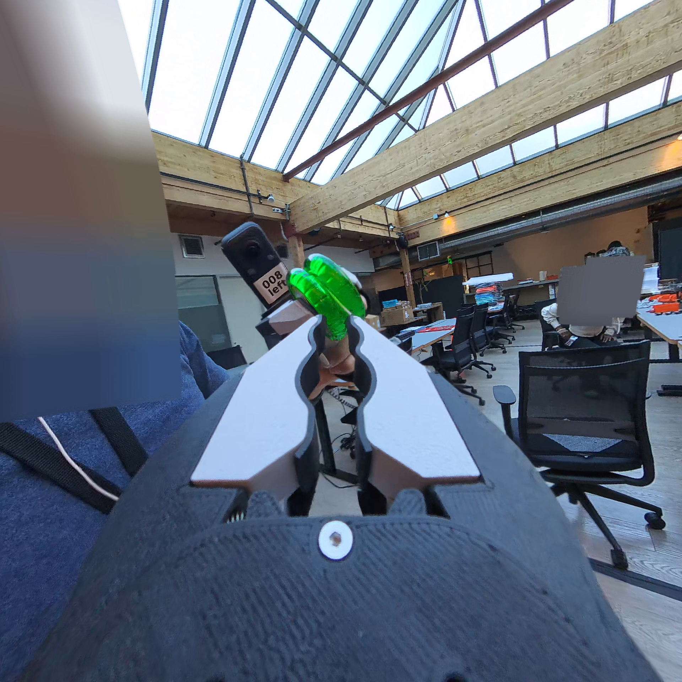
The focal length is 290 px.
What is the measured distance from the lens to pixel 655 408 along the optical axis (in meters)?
2.464

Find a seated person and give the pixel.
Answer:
(575, 332)

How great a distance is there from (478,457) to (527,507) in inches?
0.50

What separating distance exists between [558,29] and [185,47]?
596.7cm

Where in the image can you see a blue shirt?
(55, 498)

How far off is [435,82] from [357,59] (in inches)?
75.29

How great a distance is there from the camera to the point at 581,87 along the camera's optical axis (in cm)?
282.9

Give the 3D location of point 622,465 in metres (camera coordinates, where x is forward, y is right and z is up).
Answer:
(1.256, 1.236, -0.545)

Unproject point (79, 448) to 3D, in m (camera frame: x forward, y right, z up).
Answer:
(0.204, -0.186, -0.076)

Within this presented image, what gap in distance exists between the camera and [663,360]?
3488 mm

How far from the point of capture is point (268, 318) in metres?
0.230

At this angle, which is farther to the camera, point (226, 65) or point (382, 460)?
point (226, 65)

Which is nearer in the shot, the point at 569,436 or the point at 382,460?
the point at 382,460

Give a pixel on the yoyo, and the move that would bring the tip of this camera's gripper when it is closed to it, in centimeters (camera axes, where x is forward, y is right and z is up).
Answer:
(328,295), offset (1.3, -0.6, 1.3)

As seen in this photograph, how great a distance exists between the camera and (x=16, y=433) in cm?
18.0

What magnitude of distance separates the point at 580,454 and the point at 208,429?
5.875 ft

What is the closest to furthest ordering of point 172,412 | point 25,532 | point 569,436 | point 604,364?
1. point 25,532
2. point 172,412
3. point 604,364
4. point 569,436

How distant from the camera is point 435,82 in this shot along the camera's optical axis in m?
3.595

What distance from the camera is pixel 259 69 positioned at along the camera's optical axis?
4021 mm

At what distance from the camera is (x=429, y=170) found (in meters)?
3.831
